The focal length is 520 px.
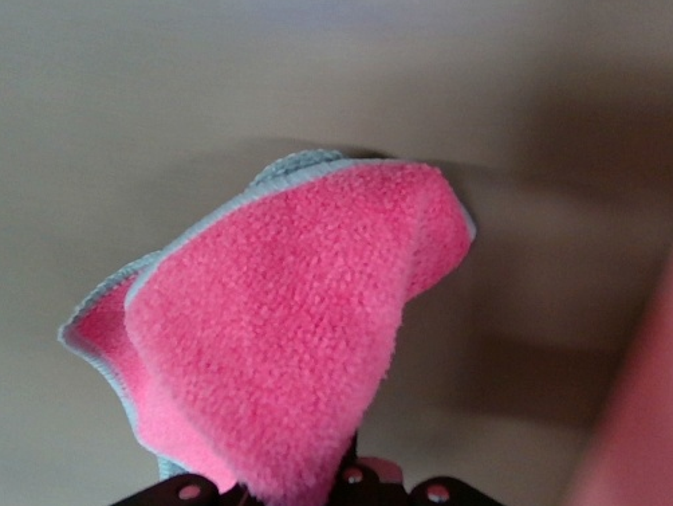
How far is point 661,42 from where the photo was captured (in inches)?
5.27

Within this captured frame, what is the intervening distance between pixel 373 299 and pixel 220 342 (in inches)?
1.57

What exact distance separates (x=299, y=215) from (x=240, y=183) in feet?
0.123

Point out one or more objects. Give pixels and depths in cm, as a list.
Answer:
- cloth [276, 338]: 13.0 cm

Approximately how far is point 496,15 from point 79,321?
0.543 feet

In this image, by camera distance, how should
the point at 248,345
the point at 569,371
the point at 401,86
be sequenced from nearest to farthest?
the point at 248,345, the point at 401,86, the point at 569,371

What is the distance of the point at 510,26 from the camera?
0.140m

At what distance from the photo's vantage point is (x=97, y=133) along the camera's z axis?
6.91 inches

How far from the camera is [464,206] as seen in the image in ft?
0.538

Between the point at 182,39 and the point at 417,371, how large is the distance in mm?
138

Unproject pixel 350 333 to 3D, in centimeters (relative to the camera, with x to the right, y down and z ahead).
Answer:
(0.4, 2.0, 13.1)

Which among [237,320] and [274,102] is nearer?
[237,320]

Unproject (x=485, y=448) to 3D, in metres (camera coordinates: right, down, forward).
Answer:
(0.060, 0.078, 0.204)

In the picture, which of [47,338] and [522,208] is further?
[47,338]

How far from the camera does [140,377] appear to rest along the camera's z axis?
0.173 m

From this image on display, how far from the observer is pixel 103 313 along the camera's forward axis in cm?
18.1

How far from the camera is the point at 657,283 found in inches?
6.40

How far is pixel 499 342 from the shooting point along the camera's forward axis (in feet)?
0.599
